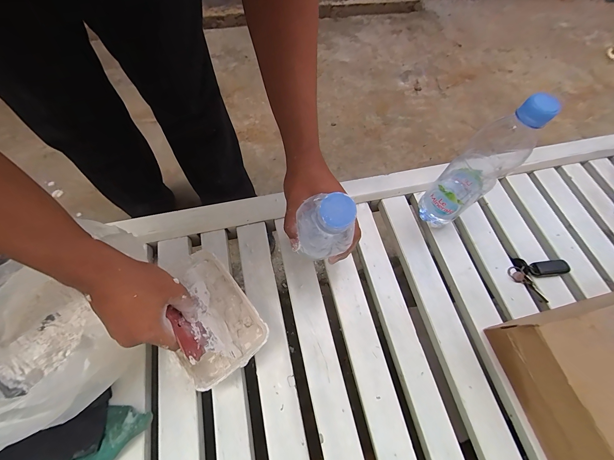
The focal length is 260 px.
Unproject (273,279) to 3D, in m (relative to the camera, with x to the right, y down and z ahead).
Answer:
(-0.055, 0.080, 0.430)

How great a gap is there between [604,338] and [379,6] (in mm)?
1921

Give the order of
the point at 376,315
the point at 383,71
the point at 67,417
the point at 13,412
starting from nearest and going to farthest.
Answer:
the point at 13,412 < the point at 67,417 < the point at 376,315 < the point at 383,71

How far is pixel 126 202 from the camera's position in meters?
0.733

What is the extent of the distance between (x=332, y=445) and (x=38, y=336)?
1.374 feet

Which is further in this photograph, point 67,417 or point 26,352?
point 26,352

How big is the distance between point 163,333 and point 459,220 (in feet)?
1.657

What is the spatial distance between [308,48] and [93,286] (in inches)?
13.60

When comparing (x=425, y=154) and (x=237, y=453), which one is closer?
(x=237, y=453)

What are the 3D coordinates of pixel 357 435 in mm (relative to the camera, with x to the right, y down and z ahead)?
(66, 269, 347)

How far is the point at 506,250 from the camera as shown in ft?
1.554

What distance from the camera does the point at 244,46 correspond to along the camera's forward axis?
1.269 meters

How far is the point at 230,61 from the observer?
123.9 centimetres

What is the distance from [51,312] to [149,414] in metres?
0.201

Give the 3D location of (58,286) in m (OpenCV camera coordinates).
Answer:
(-0.360, 0.082, 0.383)

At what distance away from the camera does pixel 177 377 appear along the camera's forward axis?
0.367 m

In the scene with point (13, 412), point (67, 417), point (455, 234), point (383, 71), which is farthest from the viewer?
point (383, 71)

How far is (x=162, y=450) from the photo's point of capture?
1.083ft

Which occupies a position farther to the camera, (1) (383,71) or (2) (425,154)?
(1) (383,71)

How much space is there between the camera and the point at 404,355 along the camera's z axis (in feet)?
1.275

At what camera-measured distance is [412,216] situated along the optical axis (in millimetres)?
492

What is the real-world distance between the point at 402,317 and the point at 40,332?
1.693 feet

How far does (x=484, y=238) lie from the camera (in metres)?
0.479
